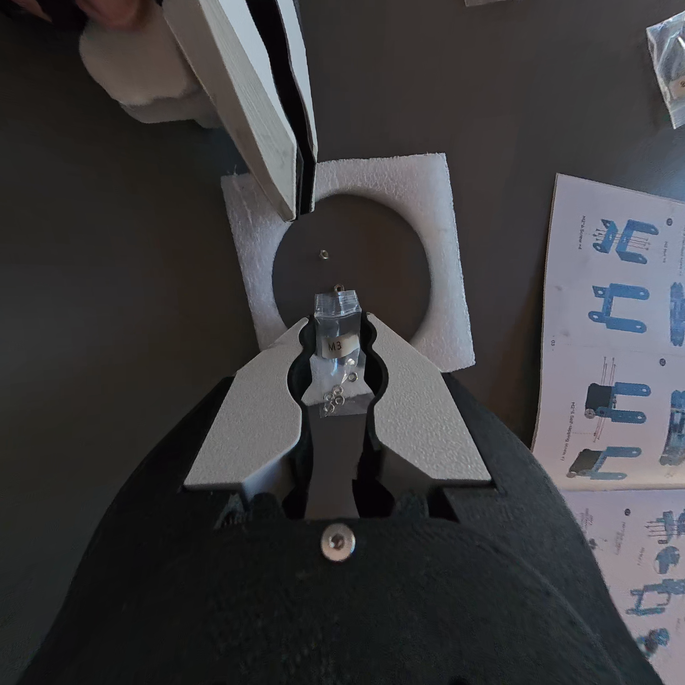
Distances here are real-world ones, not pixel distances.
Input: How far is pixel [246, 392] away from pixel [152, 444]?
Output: Approximately 0.101 m.
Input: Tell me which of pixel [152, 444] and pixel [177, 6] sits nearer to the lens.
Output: Pixel [177, 6].
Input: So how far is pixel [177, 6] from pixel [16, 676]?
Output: Approximately 0.293 m.
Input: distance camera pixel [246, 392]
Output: Approximately 0.088 m.
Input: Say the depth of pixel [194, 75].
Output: Approximately 0.090 m.
